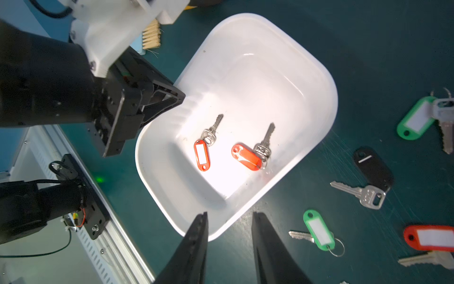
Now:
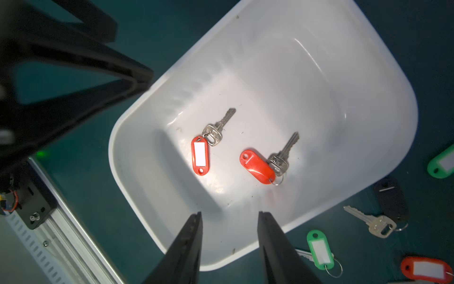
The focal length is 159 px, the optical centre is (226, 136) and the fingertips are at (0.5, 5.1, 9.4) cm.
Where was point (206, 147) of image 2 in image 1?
[205, 147]
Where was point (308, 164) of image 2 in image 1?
[287, 147]
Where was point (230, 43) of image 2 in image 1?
[209, 69]
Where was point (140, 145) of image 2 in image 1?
[157, 153]
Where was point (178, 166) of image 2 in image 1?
[187, 168]
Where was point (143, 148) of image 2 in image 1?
[160, 155]
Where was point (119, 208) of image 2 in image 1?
[151, 213]
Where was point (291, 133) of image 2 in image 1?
[268, 124]
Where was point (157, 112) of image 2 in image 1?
[167, 128]
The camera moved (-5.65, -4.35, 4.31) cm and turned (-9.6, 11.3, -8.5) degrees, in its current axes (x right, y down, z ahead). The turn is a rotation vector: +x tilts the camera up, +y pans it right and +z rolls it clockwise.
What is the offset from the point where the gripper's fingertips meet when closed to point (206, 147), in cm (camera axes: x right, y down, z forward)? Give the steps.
Match in image 1: (205, 147)
Lens distortion: small
With the camera's turn undone = (205, 147) rotated by (9.6, -11.3, 8.5) degrees = (172, 114)
Parallax in x = 172 − 206 = -34 px
Pixels from centre = 172 − 226 = -54 px
Depth = (focal length × move right − pixels from centre × move ahead) / parallax = (159 × (-5.65) − (-54) × 4.31) / (-34) = (-898.35 − (-232.74)) / (-34) = -665.61 / (-34) = 19.6 cm
Right of the camera = (x − centre x) × depth / focal length = (206 − 226) × 19.6 / 159 = -2.5 cm
Down from the camera = (y − centre y) × depth / focal length = (147 − 136) × 19.6 / 159 = 1.4 cm
Offset = (right, down, depth) − fingertips = (-2.5, 1.4, 19.6) − (0.5, 5.1, 9.4) = (-3.0, -3.7, 10.2) cm
Between the fingers? no
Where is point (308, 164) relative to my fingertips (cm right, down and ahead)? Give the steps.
Match in image 1: (287, 147)
Lens distortion: small
With the camera's turn undone = (287, 147) rotated by (9.6, -11.3, 8.5) degrees = (253, 127)
Parallax in x = 253 − 308 = -55 px
Pixels from centre = 253 − 226 = 27 px
Depth = (focal length × move right − pixels from centre × move ahead) / parallax = (159 × (-5.65) − 27 × 4.31) / (-55) = (-898.35 − 116.37) / (-55) = -1014.72 / (-55) = 18.4 cm
Right of the camera = (x − centre x) × depth / focal length = (308 − 226) × 18.4 / 159 = 9.5 cm
Down from the camera = (y − centre y) × depth / focal length = (164 − 136) × 18.4 / 159 = 3.2 cm
Offset = (right, down, depth) − fingertips = (9.5, 3.2, 18.4) − (0.5, 5.1, 9.4) = (9.0, -1.9, 9.0) cm
Between the fingers? no
